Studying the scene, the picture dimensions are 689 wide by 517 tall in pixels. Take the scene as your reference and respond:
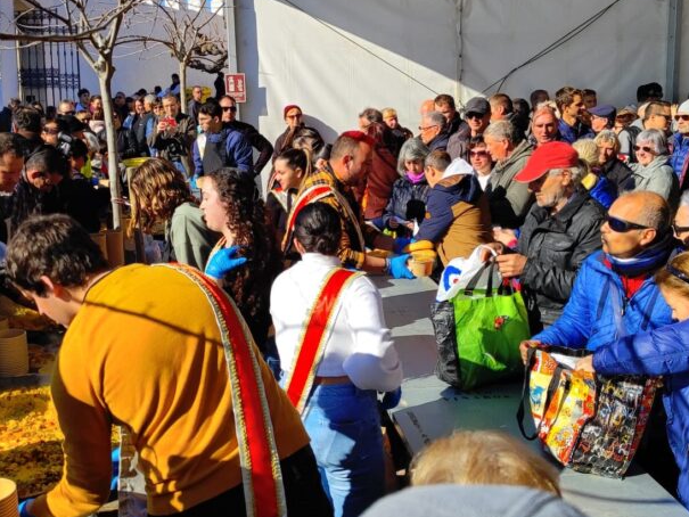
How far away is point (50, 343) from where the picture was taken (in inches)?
166

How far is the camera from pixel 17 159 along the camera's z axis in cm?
481

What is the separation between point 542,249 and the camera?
149 inches

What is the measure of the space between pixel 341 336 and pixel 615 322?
1170 millimetres

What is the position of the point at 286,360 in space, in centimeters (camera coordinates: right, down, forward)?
(-22, 38, 278)

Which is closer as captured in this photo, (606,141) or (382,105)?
(606,141)

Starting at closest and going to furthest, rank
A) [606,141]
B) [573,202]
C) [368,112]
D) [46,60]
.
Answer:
[573,202] < [606,141] < [368,112] < [46,60]

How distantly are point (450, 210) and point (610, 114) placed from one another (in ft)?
14.2

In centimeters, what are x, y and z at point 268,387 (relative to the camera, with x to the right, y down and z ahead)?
(-21, 36, 204)

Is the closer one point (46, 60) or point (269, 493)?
point (269, 493)

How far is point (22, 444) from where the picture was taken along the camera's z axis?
3053 millimetres

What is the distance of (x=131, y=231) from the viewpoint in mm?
5252

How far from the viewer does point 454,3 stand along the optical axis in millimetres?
9775

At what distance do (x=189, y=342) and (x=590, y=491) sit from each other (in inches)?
66.2

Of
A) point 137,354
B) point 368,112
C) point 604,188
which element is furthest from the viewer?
point 368,112

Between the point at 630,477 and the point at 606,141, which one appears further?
the point at 606,141

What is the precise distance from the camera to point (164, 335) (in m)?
1.82

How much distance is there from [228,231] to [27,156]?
3.69 meters

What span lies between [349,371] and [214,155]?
541 centimetres

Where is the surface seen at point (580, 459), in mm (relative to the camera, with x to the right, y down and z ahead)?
(876, 747, 2765)

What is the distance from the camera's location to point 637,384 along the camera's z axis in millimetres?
2698

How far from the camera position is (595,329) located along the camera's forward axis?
319 cm

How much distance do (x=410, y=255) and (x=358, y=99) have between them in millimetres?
5588
